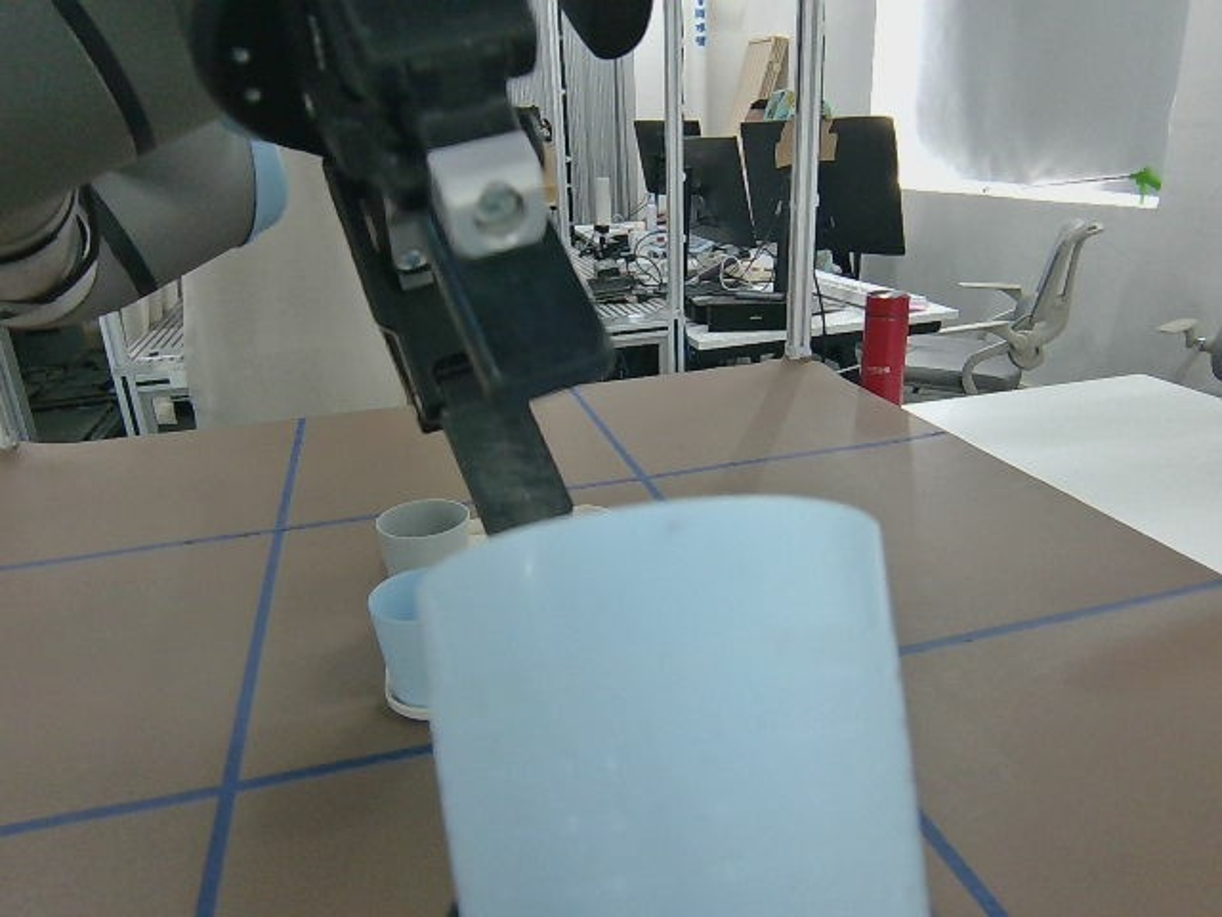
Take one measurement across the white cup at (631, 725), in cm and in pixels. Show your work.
Real size ≈ 6.2 cm
Edges: (436, 746), (901, 698)
Size in the image = √((901 - 436)² + (746 - 698)²) = 467 px
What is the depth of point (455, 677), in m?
0.11
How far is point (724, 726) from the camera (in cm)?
10.0
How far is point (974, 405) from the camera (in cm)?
151.5
